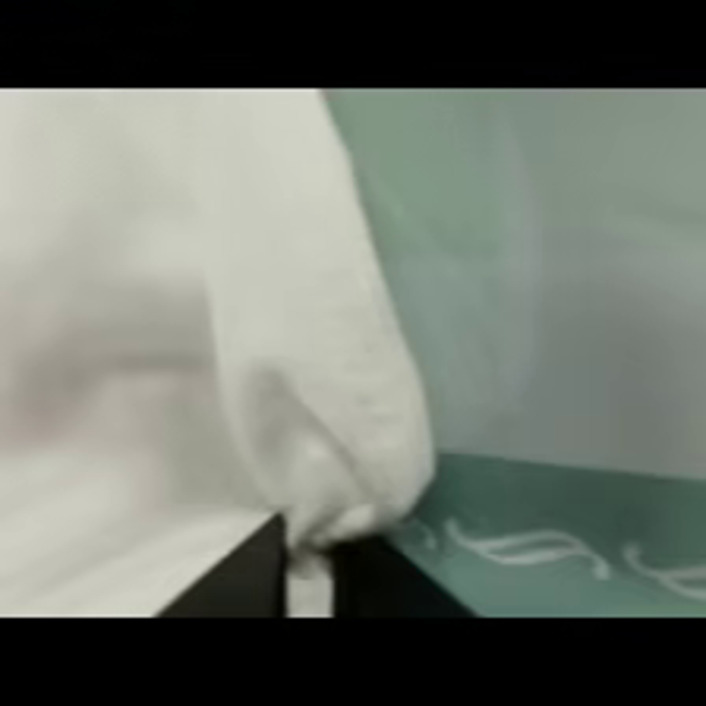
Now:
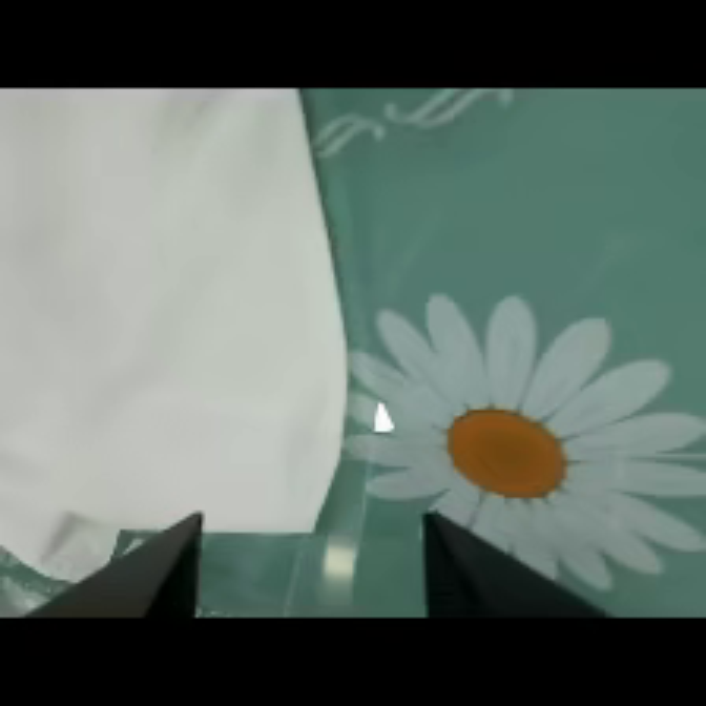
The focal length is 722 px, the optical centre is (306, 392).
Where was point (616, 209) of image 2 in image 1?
out of view
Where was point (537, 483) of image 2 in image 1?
out of view
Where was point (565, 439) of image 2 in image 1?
out of view
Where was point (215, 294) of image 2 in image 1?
out of view
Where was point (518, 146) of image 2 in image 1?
out of view
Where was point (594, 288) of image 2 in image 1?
out of view
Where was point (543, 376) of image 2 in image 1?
out of view
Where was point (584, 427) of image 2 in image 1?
out of view
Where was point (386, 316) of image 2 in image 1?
out of view
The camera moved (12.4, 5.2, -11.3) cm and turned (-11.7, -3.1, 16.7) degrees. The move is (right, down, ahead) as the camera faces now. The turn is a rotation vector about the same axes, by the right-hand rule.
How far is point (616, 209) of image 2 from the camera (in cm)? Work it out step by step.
In image 1: out of view, so can't triangulate
Depth ≈ 19.0 cm
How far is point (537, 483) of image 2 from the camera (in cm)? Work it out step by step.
In image 1: out of view, so can't triangulate
Depth ≈ 25.5 cm
